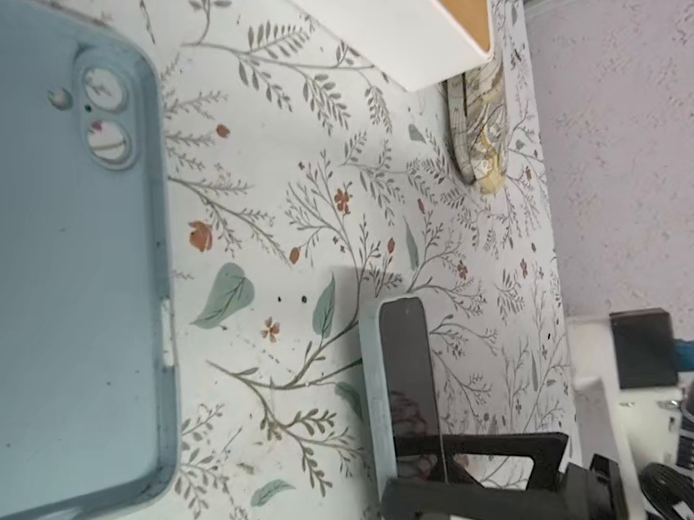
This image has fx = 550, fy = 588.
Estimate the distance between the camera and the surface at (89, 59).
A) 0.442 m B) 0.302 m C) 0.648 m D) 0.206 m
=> D) 0.206 m
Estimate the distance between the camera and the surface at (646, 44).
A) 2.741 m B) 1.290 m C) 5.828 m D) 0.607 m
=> D) 0.607 m
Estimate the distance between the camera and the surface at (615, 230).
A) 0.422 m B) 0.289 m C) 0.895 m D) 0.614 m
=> D) 0.614 m
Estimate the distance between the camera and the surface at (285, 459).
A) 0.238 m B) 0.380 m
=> A) 0.238 m
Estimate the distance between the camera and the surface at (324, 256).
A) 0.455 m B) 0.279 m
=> B) 0.279 m
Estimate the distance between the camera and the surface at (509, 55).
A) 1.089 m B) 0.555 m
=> B) 0.555 m
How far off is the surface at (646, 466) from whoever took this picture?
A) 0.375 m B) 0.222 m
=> B) 0.222 m
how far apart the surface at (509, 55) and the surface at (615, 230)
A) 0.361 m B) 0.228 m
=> B) 0.228 m
